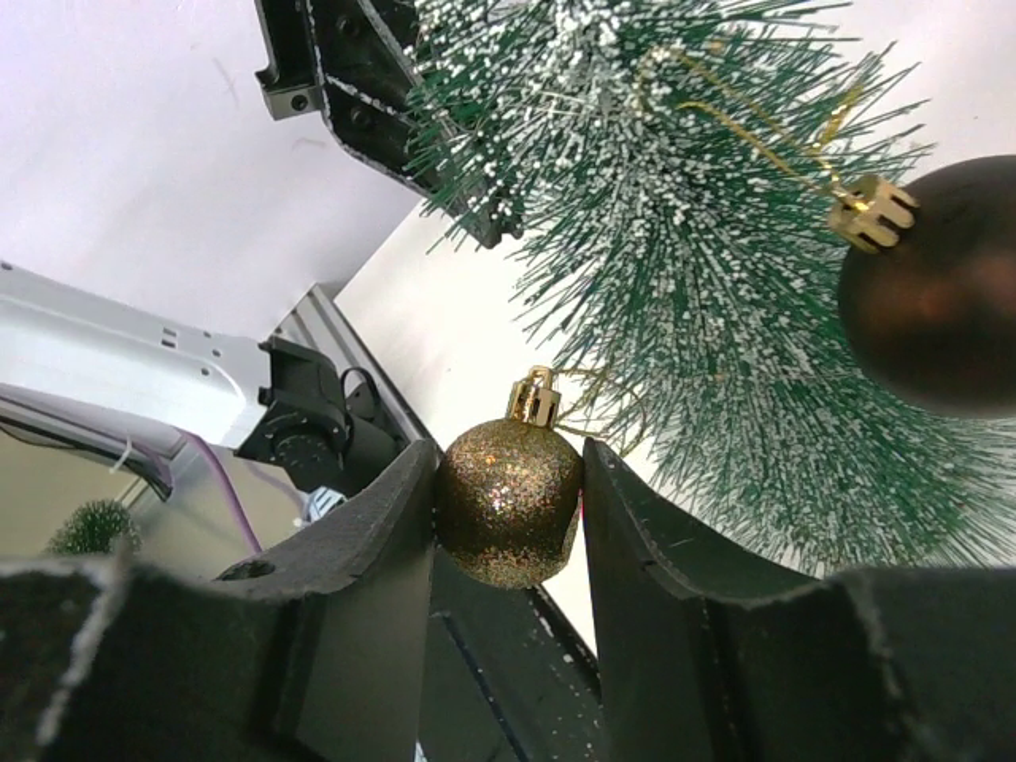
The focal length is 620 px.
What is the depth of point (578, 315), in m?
0.166
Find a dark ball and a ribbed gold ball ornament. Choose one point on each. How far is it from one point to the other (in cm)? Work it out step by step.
Dark ball: at (929, 302), depth ≈ 10.6 cm
Ribbed gold ball ornament: at (510, 475), depth ≈ 13.1 cm
Gap in the image plane ≈ 8.0 cm
Depth gap = 13.1 - 10.6 = 2.5 cm
Total distance = sqrt(gap in the image plane^2 + depth gap^2) = sqrt(8.0^2 + 2.5^2) = 8.4 cm
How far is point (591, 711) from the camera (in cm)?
35.9
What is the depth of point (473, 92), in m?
0.118
